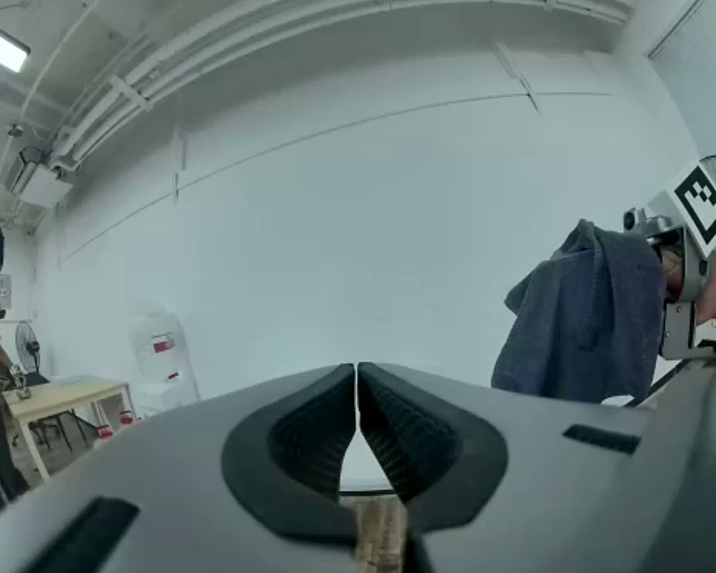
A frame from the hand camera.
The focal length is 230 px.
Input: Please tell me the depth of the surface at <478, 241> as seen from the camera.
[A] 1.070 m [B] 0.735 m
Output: [A]
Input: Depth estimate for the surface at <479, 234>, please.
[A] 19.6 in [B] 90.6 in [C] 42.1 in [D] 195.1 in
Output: [C]
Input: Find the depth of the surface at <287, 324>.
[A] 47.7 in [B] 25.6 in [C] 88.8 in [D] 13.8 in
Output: [A]
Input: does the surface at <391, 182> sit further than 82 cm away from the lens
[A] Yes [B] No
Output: [A]
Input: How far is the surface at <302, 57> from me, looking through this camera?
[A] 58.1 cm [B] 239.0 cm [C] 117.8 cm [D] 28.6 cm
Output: [C]
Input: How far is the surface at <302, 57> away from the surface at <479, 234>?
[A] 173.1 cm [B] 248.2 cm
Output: [A]
